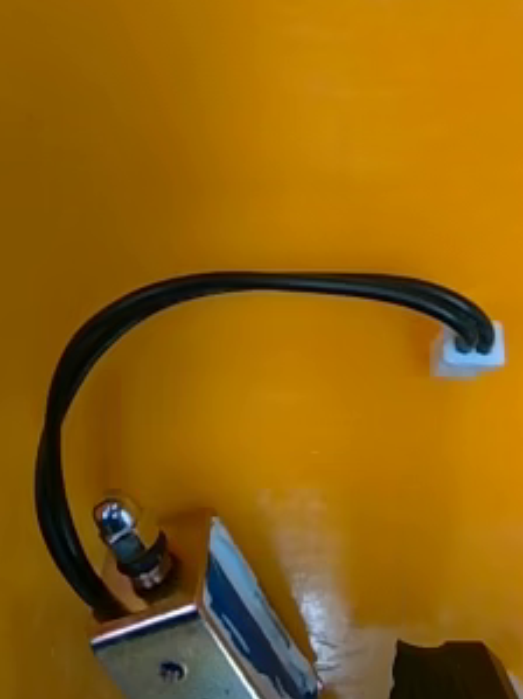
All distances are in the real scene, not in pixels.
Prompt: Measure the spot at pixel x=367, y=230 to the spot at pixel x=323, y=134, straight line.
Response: 1.1 cm

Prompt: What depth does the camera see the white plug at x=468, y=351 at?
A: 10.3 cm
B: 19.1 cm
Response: A

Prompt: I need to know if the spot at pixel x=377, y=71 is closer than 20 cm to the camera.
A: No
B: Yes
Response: B

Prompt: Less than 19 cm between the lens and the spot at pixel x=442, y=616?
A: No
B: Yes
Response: B

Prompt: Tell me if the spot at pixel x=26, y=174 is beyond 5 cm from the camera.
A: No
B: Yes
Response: B

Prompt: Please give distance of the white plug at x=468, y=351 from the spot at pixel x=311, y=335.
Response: 1.7 cm

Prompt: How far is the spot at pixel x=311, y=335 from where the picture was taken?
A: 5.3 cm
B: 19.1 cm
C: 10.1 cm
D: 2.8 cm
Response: C

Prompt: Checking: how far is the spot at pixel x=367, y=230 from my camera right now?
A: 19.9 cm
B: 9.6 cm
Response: B

